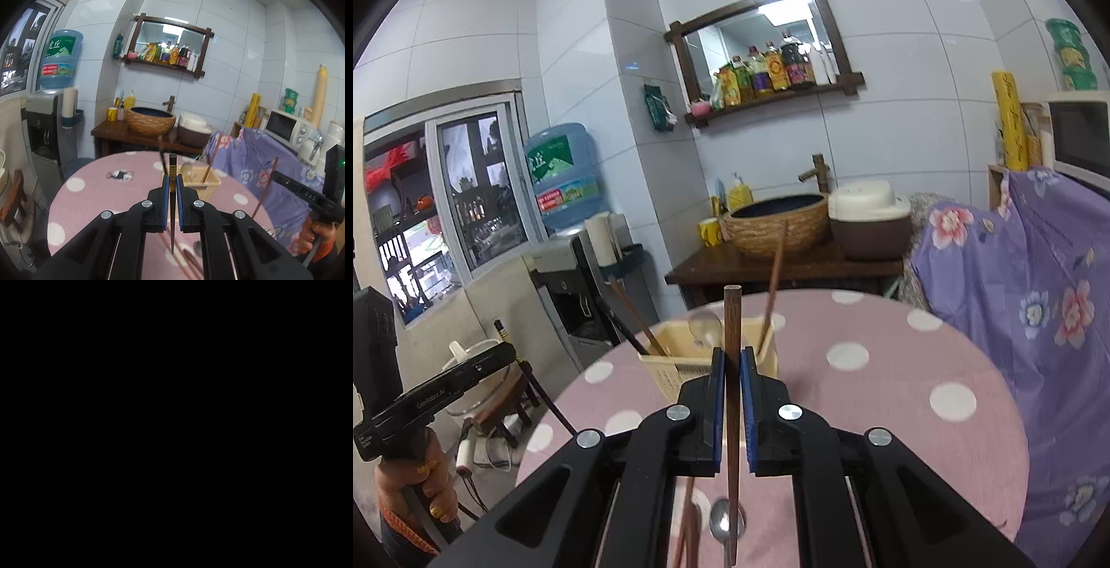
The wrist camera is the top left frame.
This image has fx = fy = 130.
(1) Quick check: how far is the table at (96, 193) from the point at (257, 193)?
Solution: Roughly 38.3 inches
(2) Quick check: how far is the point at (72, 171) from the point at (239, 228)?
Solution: Roughly 39.2 inches
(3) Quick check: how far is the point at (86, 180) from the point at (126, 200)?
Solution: Roughly 6.4 inches
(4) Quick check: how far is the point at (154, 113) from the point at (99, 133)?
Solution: Roughly 20.7 inches
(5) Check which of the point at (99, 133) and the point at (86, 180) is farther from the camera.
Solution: The point at (99, 133)
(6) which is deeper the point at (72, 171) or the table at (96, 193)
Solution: The point at (72, 171)
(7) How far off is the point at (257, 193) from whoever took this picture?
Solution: Roughly 30.3 inches
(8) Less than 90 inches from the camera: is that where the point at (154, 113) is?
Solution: Yes
